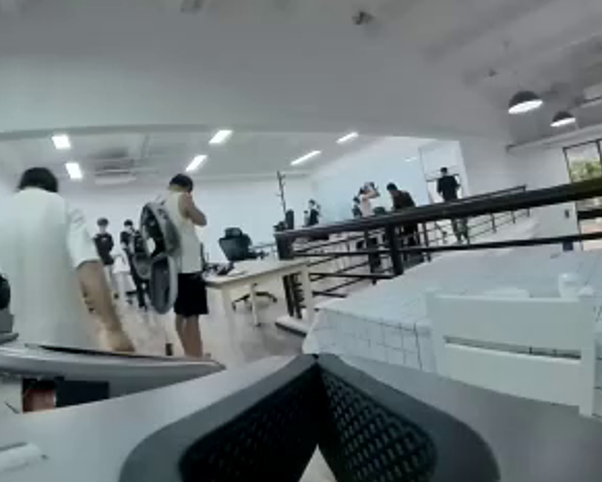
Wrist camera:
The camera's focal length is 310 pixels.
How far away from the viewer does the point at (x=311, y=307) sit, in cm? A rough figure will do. Roughly 267 centimetres
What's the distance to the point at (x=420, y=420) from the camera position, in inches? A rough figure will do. Roughly 3 inches
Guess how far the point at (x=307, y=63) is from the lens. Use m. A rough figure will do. Roughly 3.12 metres
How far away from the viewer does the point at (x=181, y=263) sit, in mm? Roughly 2323 millimetres
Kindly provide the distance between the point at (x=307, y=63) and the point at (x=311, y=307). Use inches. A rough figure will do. Roughly 102 inches
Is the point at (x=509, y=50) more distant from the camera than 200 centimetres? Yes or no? Yes
